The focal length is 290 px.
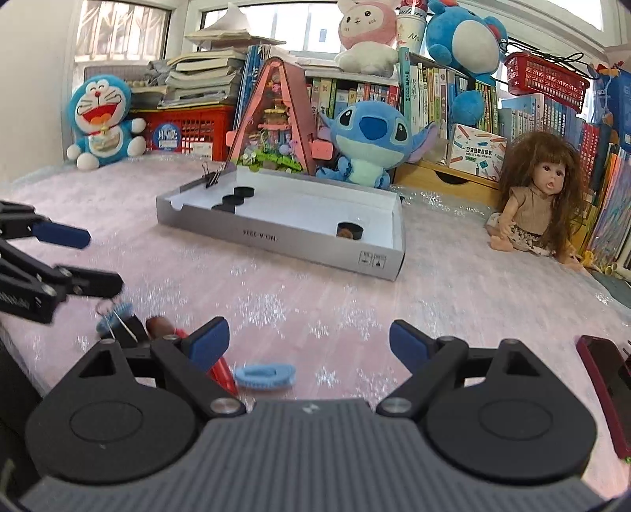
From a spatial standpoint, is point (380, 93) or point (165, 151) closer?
point (380, 93)

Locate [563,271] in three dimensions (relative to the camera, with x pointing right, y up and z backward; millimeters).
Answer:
(435, -36, -369)

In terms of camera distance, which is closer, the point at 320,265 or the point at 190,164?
the point at 320,265

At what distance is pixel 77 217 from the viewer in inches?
13.06

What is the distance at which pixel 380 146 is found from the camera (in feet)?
1.508

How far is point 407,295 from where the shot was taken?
0.278 metres

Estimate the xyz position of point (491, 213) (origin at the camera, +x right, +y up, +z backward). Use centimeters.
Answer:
(36.6, 7.5, -51.7)

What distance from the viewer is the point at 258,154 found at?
0.538 m

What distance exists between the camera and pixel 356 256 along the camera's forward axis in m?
0.293

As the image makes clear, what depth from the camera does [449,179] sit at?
542mm

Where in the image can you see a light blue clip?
[265, 375]

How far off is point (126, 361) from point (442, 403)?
8.3 cm

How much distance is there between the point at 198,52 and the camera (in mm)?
534

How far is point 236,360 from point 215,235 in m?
0.176

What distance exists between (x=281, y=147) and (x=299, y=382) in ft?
1.462

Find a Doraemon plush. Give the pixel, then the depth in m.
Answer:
(103, 122), 0.533 m

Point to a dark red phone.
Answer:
[603,390]

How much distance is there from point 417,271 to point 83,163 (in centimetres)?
74.4

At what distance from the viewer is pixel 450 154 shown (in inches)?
20.89

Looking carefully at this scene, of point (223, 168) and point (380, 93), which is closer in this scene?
point (380, 93)
